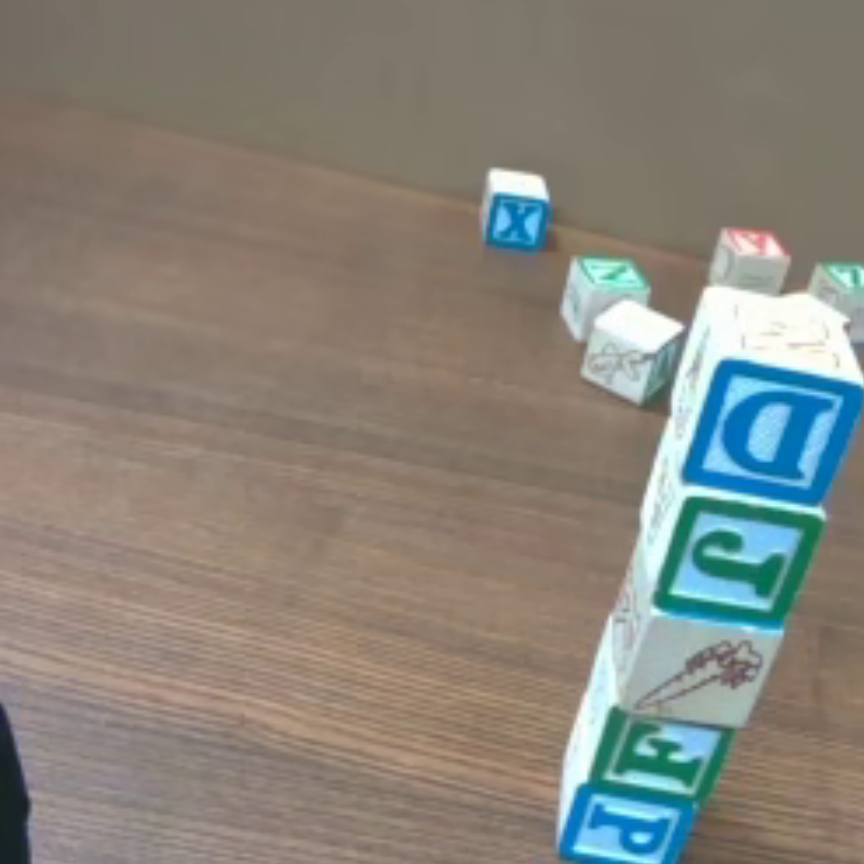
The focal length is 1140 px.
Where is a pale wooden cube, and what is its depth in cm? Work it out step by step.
Location: (631, 355)
Edge pixels: (614, 389), (650, 309)
Apparent size = sqrt((650 - 614)**2 + (389 - 309)**2) = 88 px
Physical size ~ 3.7 cm
Distance = focal length * physical size / apparent size = 1140 * 3.7 / 88 = 47.9 cm
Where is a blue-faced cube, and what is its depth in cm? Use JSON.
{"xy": [515, 208], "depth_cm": 57.1}
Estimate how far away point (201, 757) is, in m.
0.284
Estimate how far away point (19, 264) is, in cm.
46.6
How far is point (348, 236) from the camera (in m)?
0.554
